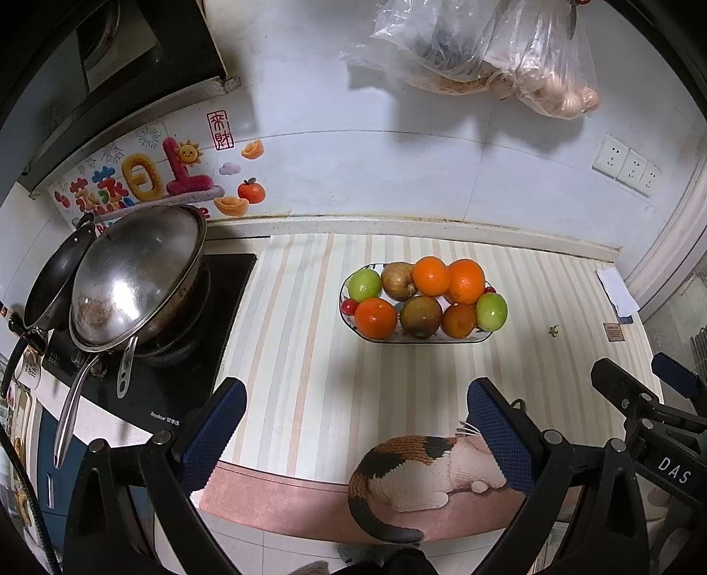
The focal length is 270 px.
How far into the scene is the point at <284, 329>, counting from the camera? In m, please. Leave out the unit. Answer: 0.444
Tell me the distance from the camera to the point at <264, 239>. In m, please. Leave out the unit. Answer: 0.576
Tell me the distance between the point at <284, 329> and the point at <285, 139>. In m, please. Leave out the unit. Answer: 0.335
How far apart, point to point, are the point at <554, 163> and the point at <446, 277>? In m, please. Leave out the unit. Answer: 0.346
How far is the point at <554, 163> from where the picture was taken? In m, please. Leave out the unit. Answer: 0.372
what's the real distance the point at <215, 193> to the point at <264, 239>
In m, please. Leave out the unit. Answer: 0.158
